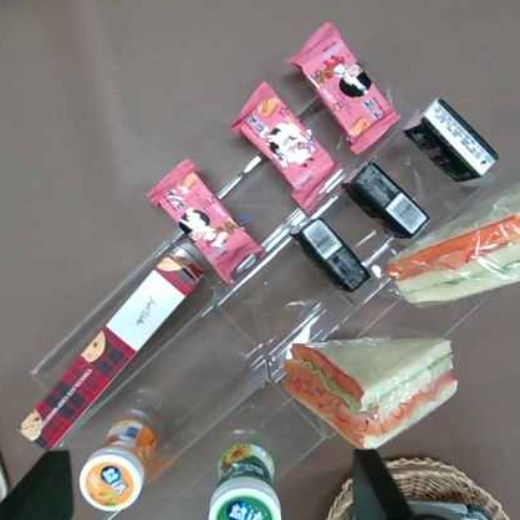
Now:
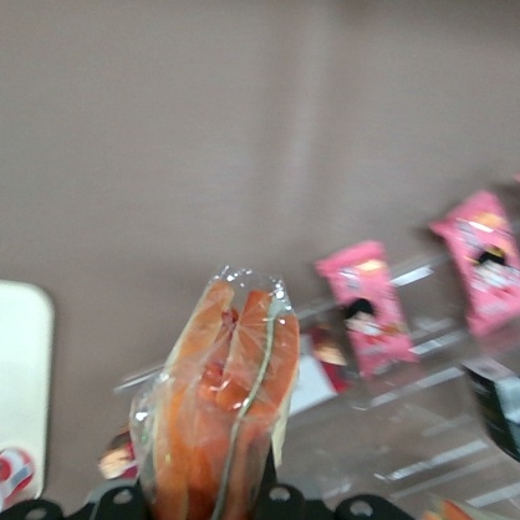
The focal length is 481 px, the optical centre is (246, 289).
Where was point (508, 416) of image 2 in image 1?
[326, 256]
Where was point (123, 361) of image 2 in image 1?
[33, 348]
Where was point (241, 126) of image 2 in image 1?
[52, 107]
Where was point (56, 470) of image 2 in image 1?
[14, 466]
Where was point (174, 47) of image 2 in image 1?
out of view
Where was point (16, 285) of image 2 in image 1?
out of view
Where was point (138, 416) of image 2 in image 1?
moved
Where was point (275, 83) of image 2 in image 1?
[66, 60]
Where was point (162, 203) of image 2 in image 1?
[11, 198]
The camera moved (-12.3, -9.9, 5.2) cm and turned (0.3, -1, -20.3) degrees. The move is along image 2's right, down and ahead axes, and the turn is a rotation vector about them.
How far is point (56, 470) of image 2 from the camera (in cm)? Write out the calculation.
Same point in image 1: (14, 466)
Lens distortion: small
With the camera's turn undone = (14, 466) rotated by (-0.3, 1, 20.3) degrees = (-23, 378)
Disparity in y = 378 - 470 = -92 px
Pixels from centre = 378 - 289 = 89 px
Depth = (focal length · move down - pixels from centre · move ahead) / disparity = (481 · (-9.9) - 89 · 5.2) / (-92) = (-4761.9 - 462.8) / (-92) = -5224.7 / (-92) = 56.8 cm
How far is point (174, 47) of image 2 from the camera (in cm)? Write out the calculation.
Same point in image 1: out of view, so can't triangulate
Depth ≈ 49.3 cm
